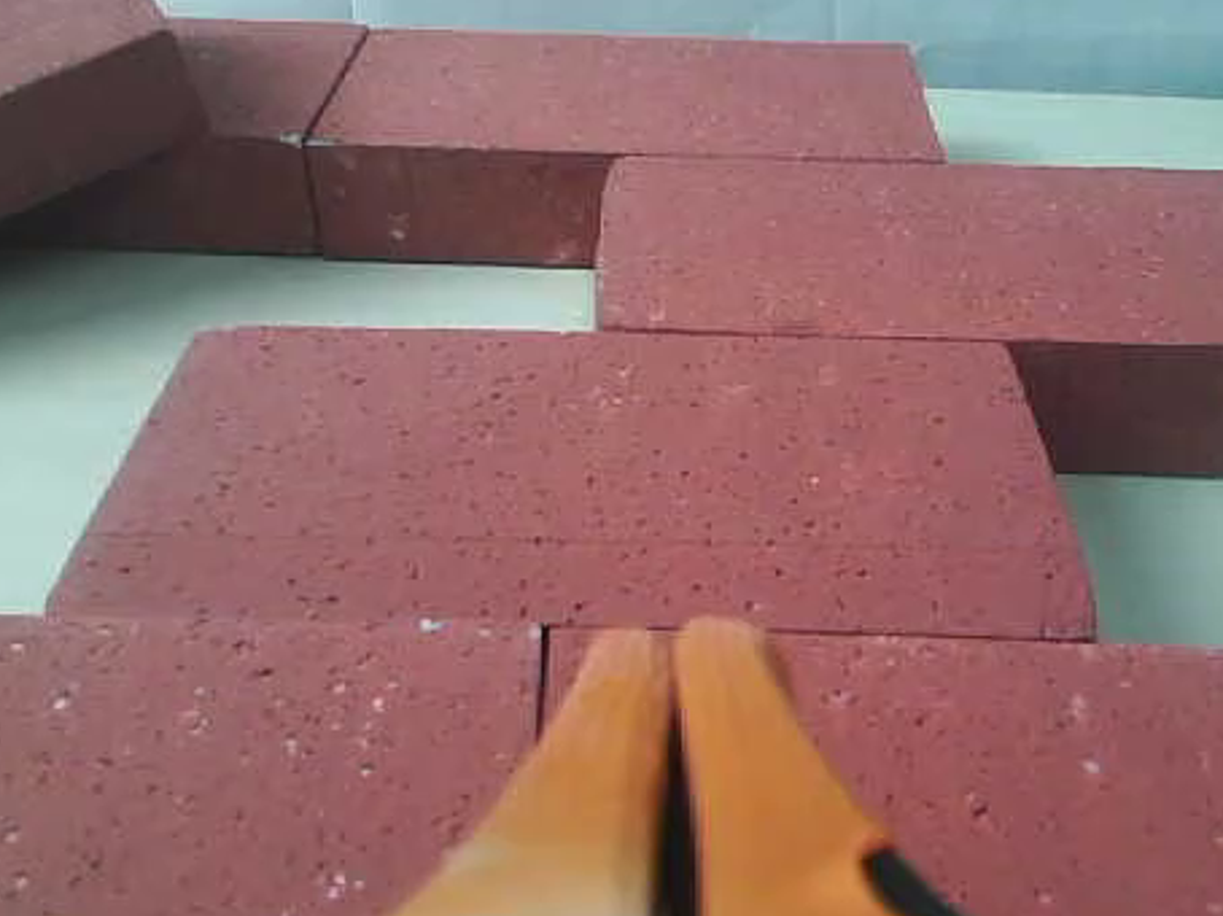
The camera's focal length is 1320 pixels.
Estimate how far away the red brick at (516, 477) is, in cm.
33.3
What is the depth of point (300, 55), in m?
0.552
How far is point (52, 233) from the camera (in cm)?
51.5
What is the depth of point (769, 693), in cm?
10.2
